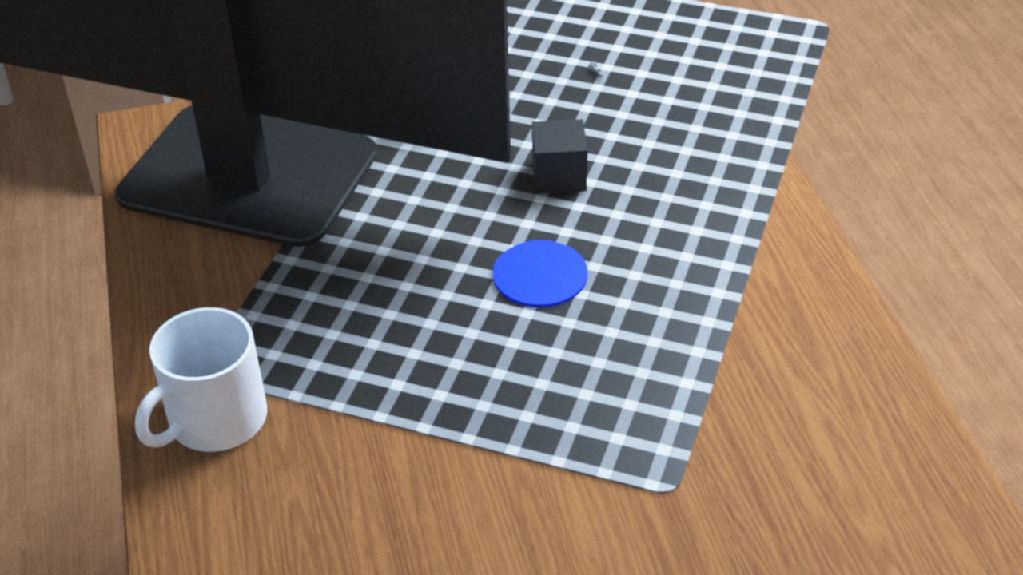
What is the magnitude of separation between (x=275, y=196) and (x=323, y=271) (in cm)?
11.1

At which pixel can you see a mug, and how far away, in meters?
(209, 399), 1.134 meters

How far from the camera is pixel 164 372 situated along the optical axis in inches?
44.25

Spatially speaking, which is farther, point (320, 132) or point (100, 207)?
point (100, 207)

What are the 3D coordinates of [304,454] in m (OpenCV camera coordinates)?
(-0.166, 0.135, 1.174)

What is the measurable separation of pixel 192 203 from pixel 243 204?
0.162 feet

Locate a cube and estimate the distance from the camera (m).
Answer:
(559,156), 1.375 m

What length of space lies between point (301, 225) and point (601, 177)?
293 mm

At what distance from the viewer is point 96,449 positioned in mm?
2081

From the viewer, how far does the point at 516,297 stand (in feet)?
4.244

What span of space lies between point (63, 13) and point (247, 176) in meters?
0.226

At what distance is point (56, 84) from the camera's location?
8.995 ft

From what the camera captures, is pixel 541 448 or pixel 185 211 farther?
pixel 185 211

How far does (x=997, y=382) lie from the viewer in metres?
2.140

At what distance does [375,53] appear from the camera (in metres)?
1.273

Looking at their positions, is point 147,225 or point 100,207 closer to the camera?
point 147,225

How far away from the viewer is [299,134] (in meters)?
1.464

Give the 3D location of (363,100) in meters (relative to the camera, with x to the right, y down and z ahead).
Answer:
(-0.133, -0.169, 1.314)

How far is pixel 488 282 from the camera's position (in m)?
1.315
